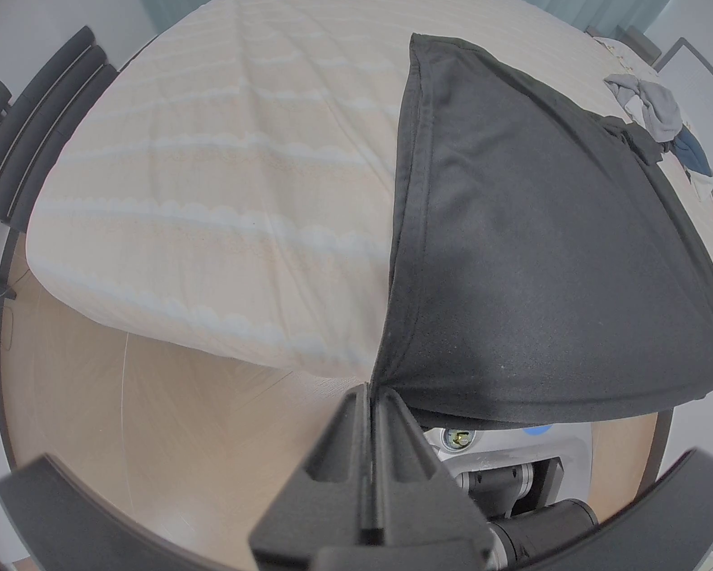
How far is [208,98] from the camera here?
7.22 inches

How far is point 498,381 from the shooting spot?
140 mm

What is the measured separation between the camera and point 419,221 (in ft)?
0.50

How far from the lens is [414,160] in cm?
16.4

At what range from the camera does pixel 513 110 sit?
7.28 inches

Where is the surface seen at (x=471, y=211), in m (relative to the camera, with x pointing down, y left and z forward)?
(-0.054, -0.084, 0.155)

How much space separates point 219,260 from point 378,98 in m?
0.20

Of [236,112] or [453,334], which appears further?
[236,112]

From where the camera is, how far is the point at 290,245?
0.512 feet

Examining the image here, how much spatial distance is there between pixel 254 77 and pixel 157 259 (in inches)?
8.50

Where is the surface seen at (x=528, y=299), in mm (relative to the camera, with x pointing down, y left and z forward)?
(12, -126, 147)

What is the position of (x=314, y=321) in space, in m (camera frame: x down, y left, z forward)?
(0.023, 0.027, 0.150)

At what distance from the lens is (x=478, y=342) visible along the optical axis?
5.65 inches

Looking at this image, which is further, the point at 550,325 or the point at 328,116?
the point at 328,116

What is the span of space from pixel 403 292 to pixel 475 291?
2.02 inches

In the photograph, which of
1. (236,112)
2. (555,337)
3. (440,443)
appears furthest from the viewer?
(440,443)

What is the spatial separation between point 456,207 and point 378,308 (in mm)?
91

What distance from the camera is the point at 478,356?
0.467ft

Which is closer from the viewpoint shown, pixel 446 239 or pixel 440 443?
pixel 446 239

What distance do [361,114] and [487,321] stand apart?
204 millimetres

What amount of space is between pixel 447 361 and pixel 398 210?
10.8 cm

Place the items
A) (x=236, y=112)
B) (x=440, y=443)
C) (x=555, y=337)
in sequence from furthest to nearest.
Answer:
1. (x=440, y=443)
2. (x=236, y=112)
3. (x=555, y=337)

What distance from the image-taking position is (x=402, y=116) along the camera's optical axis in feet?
0.58
